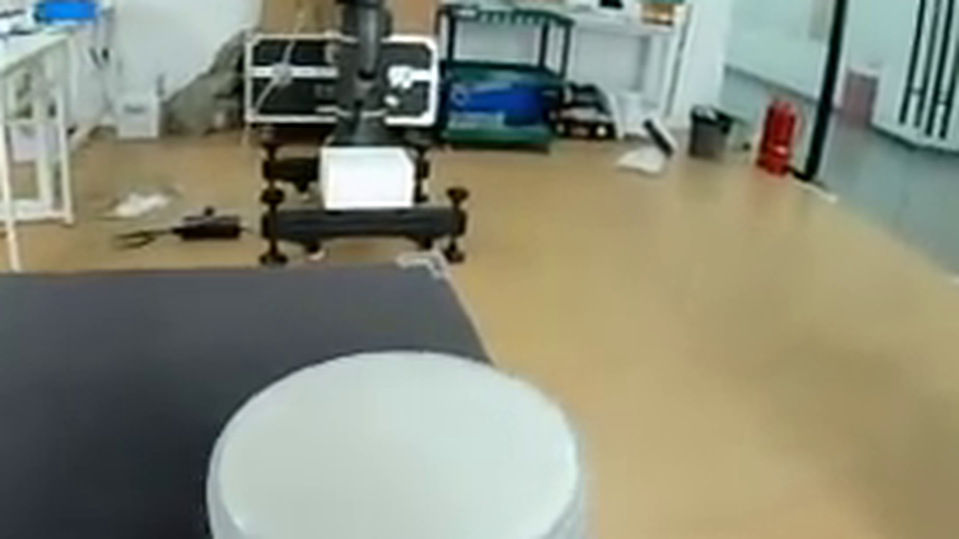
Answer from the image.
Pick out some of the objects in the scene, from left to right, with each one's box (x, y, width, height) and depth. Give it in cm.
- black trash can: [690, 105, 45, 56], 402.3 cm
- red fire extinguisher: [756, 98, 42, 77], 395.7 cm

